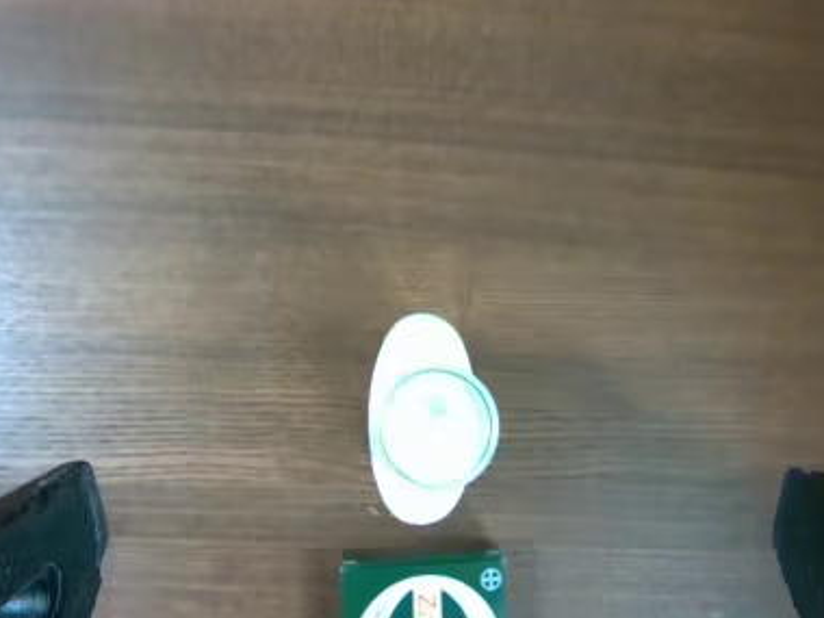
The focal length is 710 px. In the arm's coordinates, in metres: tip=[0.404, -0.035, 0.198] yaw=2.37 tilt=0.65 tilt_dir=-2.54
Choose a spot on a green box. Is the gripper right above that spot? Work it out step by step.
Green box: at (428, 595)
Spot straight below the gripper: (386, 426)
Error right in the picture ~ 0.016 m
Error up in the picture ~ -0.061 m
Picture right, in the arm's axes = (cos(yaw), sin(yaw)) = (cos(2.37), sin(2.37)) = (-0.717, 0.697)
Picture up, in the arm's axes = (-sin(yaw), cos(yaw)) = (-0.697, -0.717)
Move = error right * picture right + error up * picture up = 0.016 * (-0.717, 0.697) + (-0.061) * (-0.697, -0.717) = (0.031, 0.055) m
Goal = tip + move = (0.404, -0.035) + (0.031, 0.055) = (0.435, 0.020) m
Length of the move = sqrt(0.031**2 + 0.055**2) = 0.063 m
Lined up (within 0.02 m)? 0.063 >= 0.02, so no
